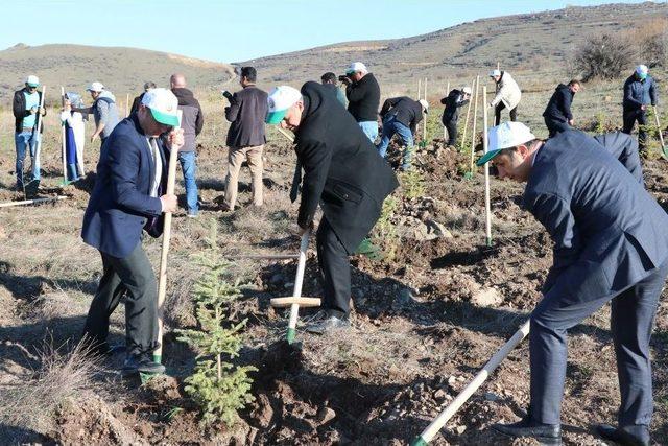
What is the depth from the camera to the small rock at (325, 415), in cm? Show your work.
Opposite edges: (316, 415), (335, 415)
True size parallel to the image plane ≈ 11.9 cm
Apparent size = 335 − 316 = 19 px
Focal length ≈ 740 px
Depth = focal length × true size ÷ apparent size = 740 × 11.9 ÷ 19 = 463.5 cm
